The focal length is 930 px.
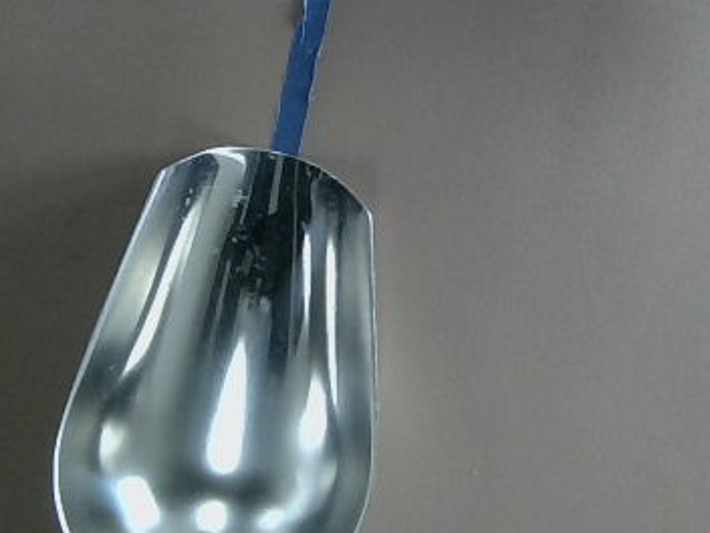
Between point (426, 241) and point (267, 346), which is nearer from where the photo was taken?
point (267, 346)

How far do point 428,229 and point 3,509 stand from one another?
0.179 meters

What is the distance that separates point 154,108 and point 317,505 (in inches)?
5.61

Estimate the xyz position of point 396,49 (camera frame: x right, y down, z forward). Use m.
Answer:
(0.014, -0.075, 0.318)

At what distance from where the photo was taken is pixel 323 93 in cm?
31.8

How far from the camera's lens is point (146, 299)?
0.973 ft

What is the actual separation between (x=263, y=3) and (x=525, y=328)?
14.6 cm

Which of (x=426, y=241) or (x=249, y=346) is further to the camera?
(x=426, y=241)

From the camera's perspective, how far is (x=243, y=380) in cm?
30.1

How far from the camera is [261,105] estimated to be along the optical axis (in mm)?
317

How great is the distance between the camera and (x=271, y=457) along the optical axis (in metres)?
0.302

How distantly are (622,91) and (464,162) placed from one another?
6.0 centimetres

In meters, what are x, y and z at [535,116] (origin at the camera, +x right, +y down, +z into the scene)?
(0.063, -0.052, 0.324)

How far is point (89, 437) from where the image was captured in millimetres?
291

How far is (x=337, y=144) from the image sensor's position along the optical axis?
0.321 m

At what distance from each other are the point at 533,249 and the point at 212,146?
0.387ft

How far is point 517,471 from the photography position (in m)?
0.342

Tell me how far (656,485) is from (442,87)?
0.164 meters

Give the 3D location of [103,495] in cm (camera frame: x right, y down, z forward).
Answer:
(-7.8, 7.1, 29.1)

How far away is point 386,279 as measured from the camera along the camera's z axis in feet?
1.079
